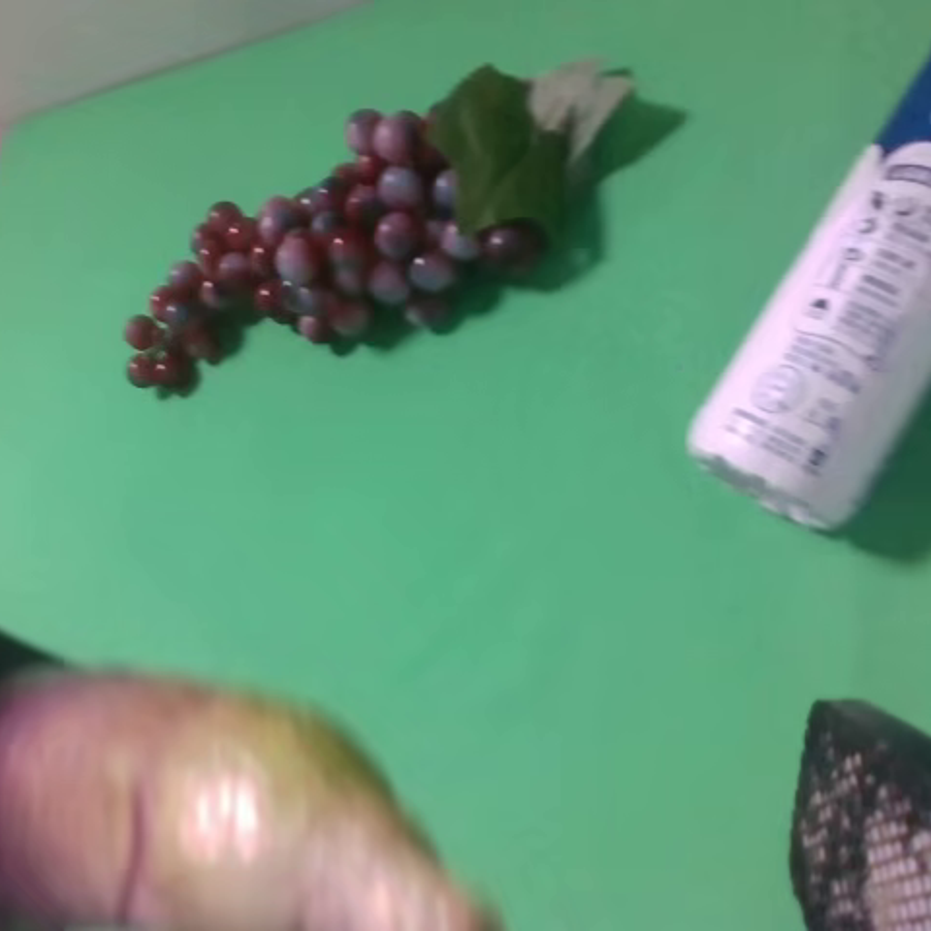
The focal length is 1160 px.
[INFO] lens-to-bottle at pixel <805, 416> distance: 0.32 metres.
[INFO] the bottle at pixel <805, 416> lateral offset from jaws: Right by 0.13 metres.
